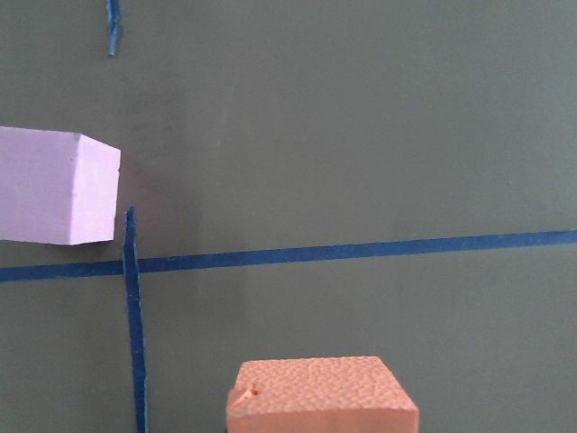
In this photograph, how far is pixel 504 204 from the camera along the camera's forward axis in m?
0.29

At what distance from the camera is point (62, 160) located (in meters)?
0.23

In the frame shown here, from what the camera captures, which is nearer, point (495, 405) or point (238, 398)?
point (238, 398)

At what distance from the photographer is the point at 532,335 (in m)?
0.29

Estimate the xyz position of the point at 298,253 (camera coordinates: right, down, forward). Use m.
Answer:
(0.007, 0.024, 0.290)

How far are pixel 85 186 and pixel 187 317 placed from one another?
0.357 ft

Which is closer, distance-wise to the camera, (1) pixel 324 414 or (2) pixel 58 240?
(1) pixel 324 414

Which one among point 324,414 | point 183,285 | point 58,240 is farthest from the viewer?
point 183,285

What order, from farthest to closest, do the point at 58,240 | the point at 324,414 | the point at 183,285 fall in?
the point at 183,285, the point at 58,240, the point at 324,414

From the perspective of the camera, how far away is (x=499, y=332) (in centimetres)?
29.3

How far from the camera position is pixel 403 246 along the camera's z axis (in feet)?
0.96

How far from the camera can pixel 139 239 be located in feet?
0.94

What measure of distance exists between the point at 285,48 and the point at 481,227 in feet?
0.61

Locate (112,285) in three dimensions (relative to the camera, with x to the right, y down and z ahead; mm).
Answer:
(-120, 45, 285)

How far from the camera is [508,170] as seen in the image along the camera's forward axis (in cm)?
29.6

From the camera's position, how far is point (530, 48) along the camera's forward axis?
297 millimetres

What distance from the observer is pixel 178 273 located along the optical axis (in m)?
0.29

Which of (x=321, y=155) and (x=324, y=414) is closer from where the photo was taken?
(x=324, y=414)

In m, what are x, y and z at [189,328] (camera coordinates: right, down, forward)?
(-0.068, 0.075, 0.286)

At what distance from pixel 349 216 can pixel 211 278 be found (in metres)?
0.10

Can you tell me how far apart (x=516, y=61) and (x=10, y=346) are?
402 millimetres

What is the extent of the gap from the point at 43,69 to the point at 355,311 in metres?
0.27

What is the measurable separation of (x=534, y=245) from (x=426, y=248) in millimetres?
77
